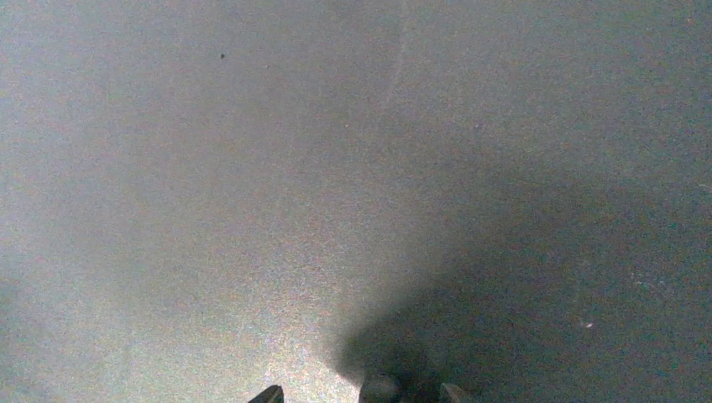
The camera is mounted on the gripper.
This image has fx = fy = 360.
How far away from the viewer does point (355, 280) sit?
126 millimetres
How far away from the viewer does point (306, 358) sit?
131 millimetres
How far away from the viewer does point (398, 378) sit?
117 millimetres
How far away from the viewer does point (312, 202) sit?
137 millimetres
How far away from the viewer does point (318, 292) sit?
131 millimetres
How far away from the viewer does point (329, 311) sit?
129 millimetres
